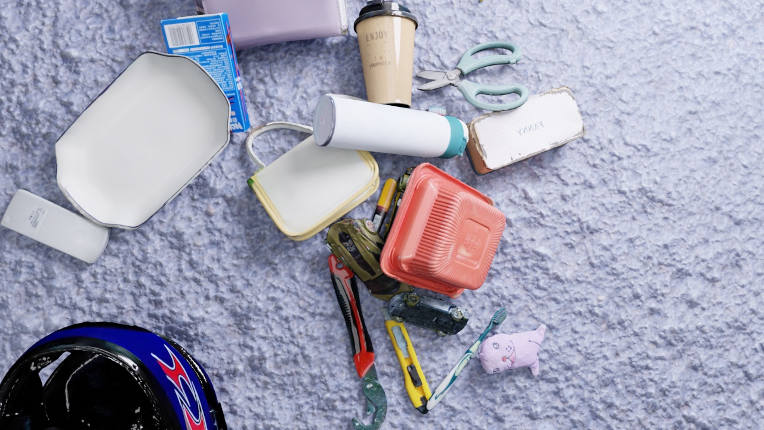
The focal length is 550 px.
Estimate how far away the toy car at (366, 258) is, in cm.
78.0
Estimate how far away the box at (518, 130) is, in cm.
82.4
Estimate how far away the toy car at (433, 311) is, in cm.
80.2
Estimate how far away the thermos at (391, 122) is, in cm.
76.2
